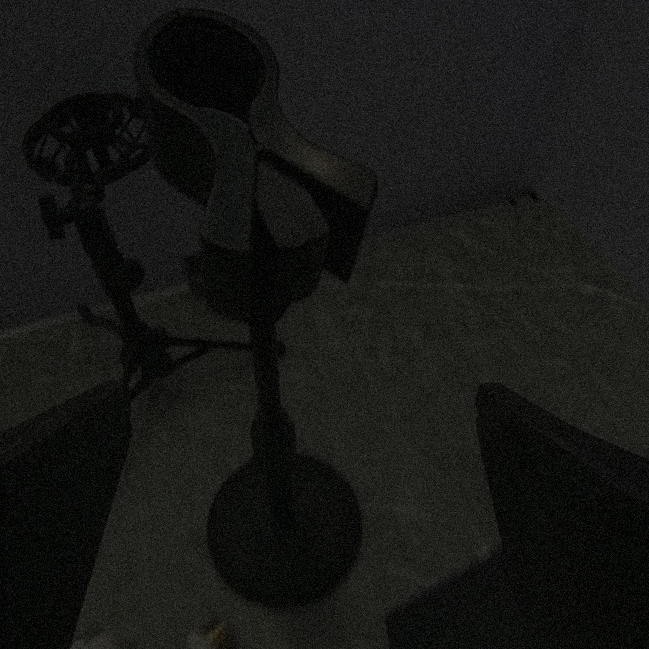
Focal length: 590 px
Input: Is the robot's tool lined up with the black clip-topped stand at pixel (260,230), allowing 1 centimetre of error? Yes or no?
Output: no
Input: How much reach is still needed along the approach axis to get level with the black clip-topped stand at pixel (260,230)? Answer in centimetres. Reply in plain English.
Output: Ignoring sideways offset, the black clip-topped stand at pixel (260,230) is ahead of the fingertips along the tool axis by 4.3 centimetres.
